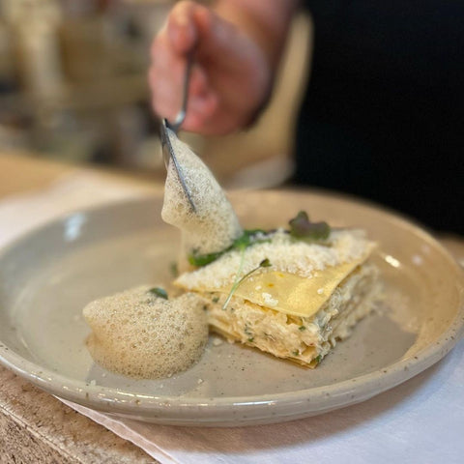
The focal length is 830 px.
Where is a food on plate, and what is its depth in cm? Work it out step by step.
Position in the image: (237, 287)
Opposite edges: (86, 313), (370, 264)
Span in pixels = √((370 − 86)² + (313 − 264)²) = 288 px
True span ≈ 16.4 cm
Distance = focal length × true span ÷ span in pixels = 830 × 16.4 ÷ 288 = 47.3 cm
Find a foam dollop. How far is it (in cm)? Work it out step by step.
Position in the image: (205, 200)
Opposite edges: (168, 130), (217, 251)
Span in pixels = √((217 − 168)² + (251 − 130)²) = 131 px
True span ≈ 7.8 cm
Distance = focal length × true span ÷ span in pixels = 830 × 7.8 ÷ 131 = 49.4 cm
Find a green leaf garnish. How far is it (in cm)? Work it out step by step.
Position in the image: (235, 245)
Opposite edges: (190, 263), (266, 232)
Span in pixels = √((266 − 190)² + (263 − 232)²) = 82 px
True span ≈ 5.0 cm
Distance = focal length × true span ÷ span in pixels = 830 × 5.0 ÷ 82 = 50.6 cm
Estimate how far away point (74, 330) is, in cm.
48.0
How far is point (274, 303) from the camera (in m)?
0.452
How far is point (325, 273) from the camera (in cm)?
47.4
